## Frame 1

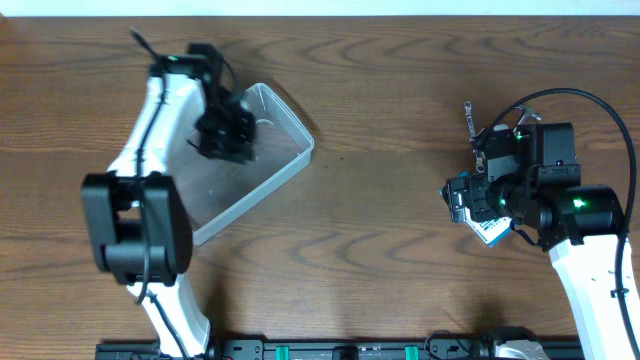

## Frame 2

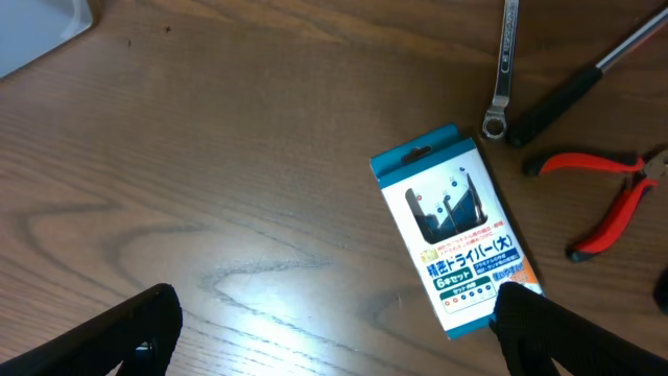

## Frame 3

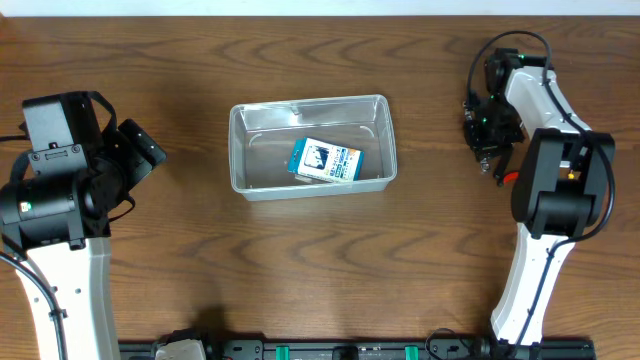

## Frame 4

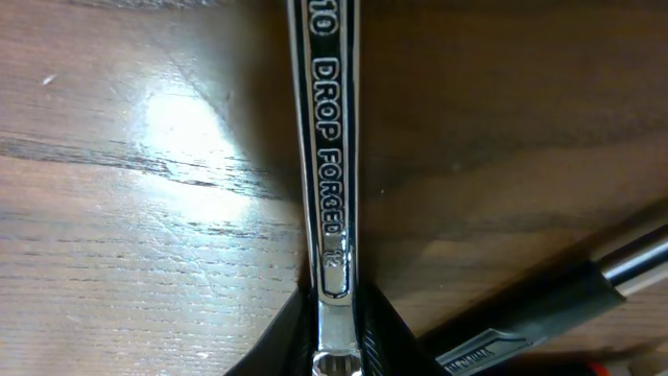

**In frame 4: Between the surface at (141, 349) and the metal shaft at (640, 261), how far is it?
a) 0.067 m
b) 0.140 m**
b

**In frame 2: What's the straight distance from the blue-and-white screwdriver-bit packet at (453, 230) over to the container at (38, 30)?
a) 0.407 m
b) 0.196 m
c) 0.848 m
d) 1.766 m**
a

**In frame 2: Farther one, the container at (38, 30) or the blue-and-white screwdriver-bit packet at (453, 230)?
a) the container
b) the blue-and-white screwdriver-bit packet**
a

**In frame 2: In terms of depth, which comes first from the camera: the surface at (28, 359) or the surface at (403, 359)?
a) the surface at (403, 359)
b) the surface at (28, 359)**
b

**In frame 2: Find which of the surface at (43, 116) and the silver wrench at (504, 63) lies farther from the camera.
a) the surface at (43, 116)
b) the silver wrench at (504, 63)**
a

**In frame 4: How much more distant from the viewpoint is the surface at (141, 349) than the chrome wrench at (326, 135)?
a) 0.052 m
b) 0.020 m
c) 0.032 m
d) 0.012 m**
a

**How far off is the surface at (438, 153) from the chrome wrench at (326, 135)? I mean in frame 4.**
0.025 m.

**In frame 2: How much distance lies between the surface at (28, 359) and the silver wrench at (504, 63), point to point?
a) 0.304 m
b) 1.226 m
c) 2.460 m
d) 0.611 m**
a

